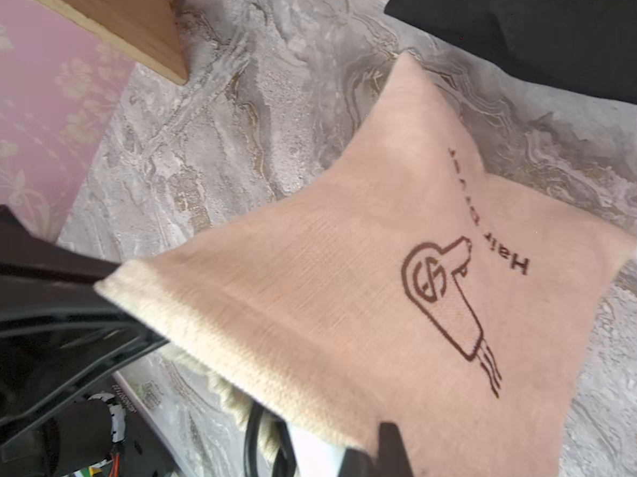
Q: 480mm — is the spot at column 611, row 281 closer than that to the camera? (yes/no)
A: yes
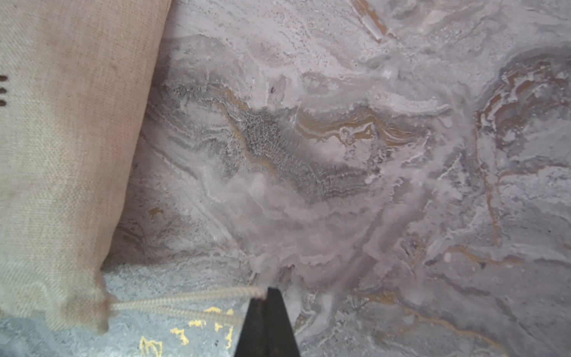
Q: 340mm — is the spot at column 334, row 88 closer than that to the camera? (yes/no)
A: yes
